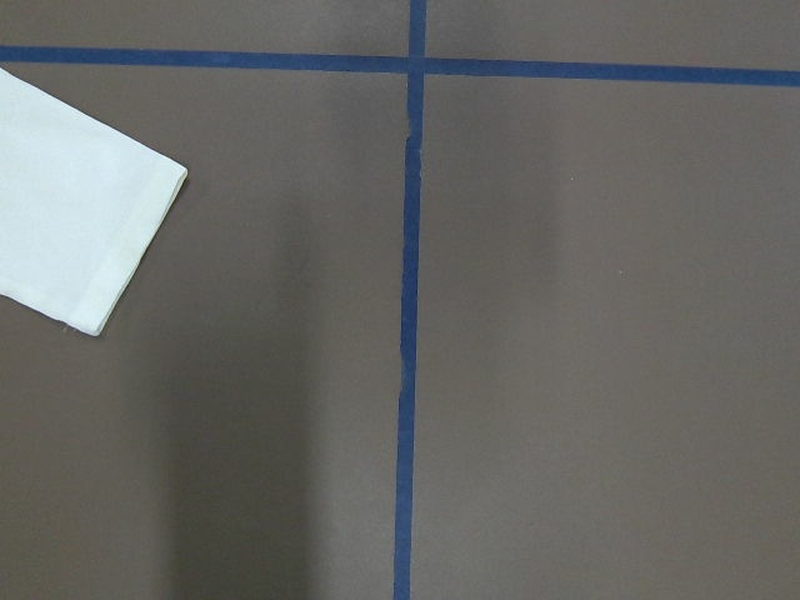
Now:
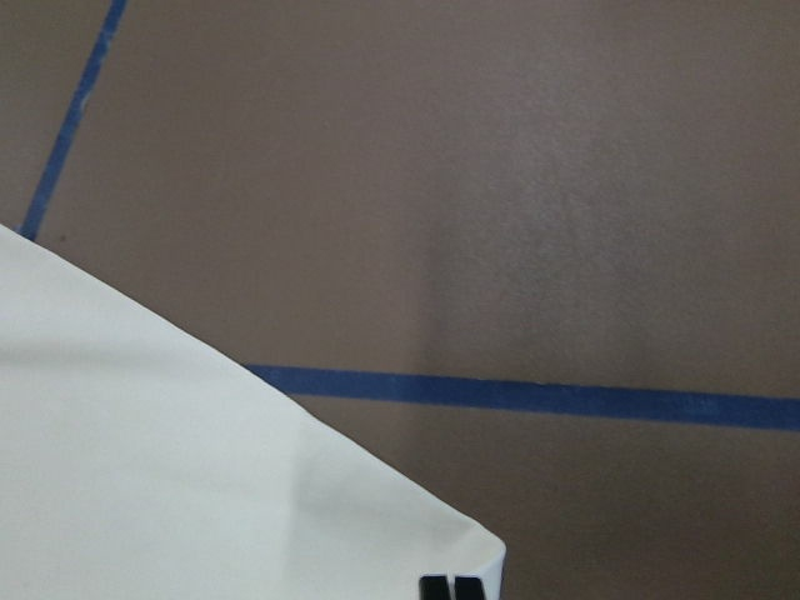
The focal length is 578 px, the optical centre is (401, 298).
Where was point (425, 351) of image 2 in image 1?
[77, 34]
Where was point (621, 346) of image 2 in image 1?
[185, 28]
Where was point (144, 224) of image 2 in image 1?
out of view
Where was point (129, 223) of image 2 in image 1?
out of view
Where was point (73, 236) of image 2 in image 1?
out of view
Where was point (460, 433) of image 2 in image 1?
[98, 79]
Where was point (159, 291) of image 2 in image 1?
out of view
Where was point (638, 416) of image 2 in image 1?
[190, 65]
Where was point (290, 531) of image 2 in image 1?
[8, 136]
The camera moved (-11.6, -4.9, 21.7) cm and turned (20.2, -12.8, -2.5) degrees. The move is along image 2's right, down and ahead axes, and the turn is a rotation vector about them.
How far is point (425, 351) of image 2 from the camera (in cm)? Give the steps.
Match in image 1: (77, 34)
Lens distortion: small
Corrected for the turn = (77, 34) rotated by (-20.2, 12.8, 2.5) degrees = (256, 258)
Shift in x = 256 − 425 = -169 px
Pixels from centre = 256 − 401 = -145 px
Depth = (focal length × move right − pixels from centre × move ahead) ÷ shift = (578 × (-11.6) − (-145) × 21.7) ÷ (-169) = (-6704.8 − (-3146.5)) ÷ (-169) = -3558.3 ÷ (-169) = 21.1 cm
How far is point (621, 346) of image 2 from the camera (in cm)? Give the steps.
Match in image 1: (185, 28)
Lens distortion: small
Corrected for the turn = (185, 28) rotated by (-20.2, 12.8, 2.5) degrees = (343, 252)
Shift in x = 343 − 621 = -278 px
Pixels from centre = 343 − 401 = -58 px
Depth = (focal length × move right − pixels from centre × move ahead) ÷ shift = (578 × (-11.6) − (-58) × 21.7) ÷ (-278) = (-6704.8 − (-1258.6)) ÷ (-278) = -5446.2 ÷ (-278) = 19.6 cm
